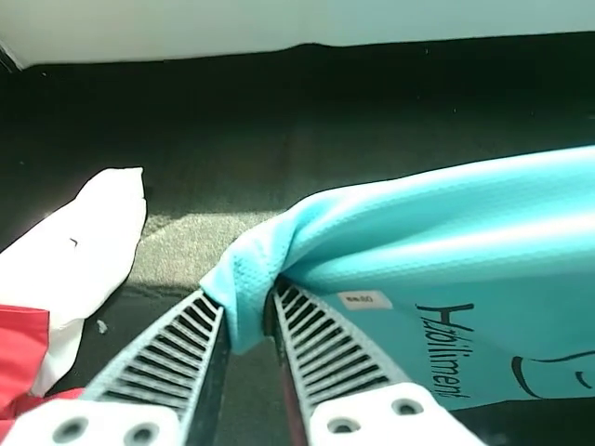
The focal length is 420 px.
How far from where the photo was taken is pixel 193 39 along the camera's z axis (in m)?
0.640

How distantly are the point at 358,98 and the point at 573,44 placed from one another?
0.251 m

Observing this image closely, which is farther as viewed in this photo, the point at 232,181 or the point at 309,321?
the point at 232,181

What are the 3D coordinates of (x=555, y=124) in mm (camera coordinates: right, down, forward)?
(266, -101, 433)

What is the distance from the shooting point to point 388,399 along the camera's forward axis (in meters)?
0.078

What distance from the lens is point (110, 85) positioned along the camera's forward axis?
65.9 cm

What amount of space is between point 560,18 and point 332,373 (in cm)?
56.5

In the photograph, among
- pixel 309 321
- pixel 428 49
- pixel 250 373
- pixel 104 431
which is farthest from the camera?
pixel 428 49

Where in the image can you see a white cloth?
(84,232)

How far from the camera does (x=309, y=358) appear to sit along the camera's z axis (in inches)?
3.67

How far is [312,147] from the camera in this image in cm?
49.6

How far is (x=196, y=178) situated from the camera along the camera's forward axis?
0.514 m

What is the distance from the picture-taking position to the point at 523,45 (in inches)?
19.70

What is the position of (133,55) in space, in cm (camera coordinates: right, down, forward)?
(-26.5, -27.2, 68.4)

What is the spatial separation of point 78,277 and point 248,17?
413mm

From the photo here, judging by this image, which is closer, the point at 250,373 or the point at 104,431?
the point at 104,431

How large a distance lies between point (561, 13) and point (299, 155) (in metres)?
0.343

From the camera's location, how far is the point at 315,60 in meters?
0.576
